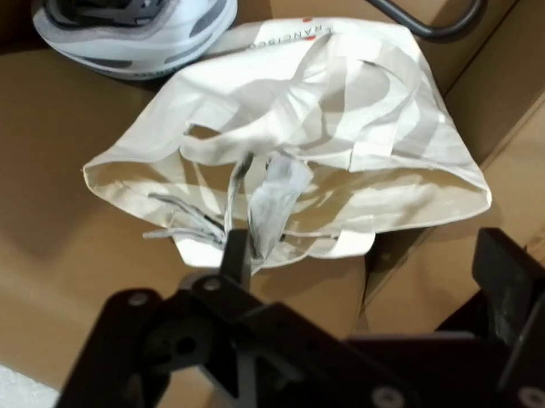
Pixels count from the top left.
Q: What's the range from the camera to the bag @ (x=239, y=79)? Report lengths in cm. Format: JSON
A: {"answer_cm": 48.3}
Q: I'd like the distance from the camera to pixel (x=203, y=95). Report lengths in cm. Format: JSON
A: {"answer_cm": 43.1}
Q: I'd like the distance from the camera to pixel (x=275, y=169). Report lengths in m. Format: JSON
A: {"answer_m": 0.340}
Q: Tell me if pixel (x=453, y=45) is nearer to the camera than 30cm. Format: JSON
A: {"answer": false}
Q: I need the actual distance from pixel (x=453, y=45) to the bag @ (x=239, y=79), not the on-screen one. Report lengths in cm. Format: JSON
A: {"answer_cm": 31.9}
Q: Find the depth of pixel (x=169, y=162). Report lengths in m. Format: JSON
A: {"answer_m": 0.415}
